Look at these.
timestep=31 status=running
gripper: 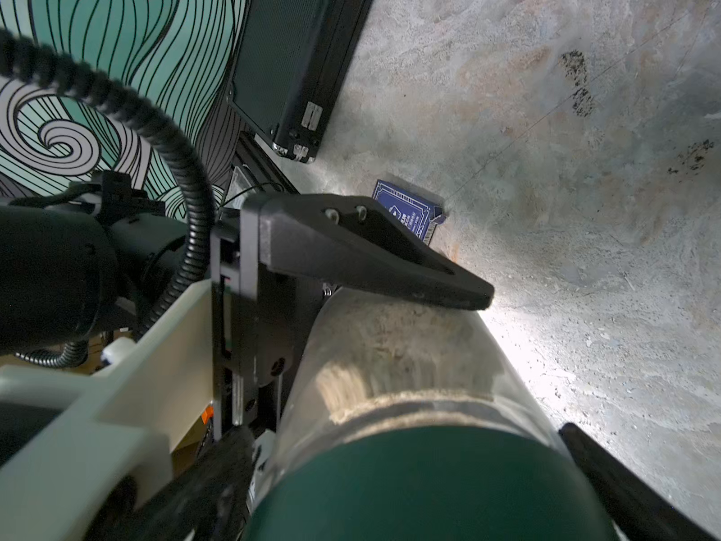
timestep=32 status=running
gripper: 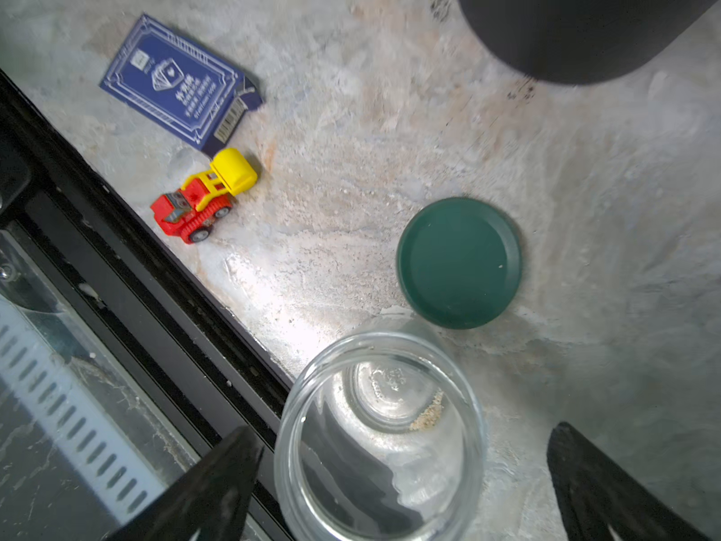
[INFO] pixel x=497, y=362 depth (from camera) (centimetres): 20.2
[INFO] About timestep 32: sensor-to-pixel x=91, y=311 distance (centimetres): 24.6
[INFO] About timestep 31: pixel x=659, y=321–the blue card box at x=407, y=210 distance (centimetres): 23.5
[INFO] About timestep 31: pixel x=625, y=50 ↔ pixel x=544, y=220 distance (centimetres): 13.2
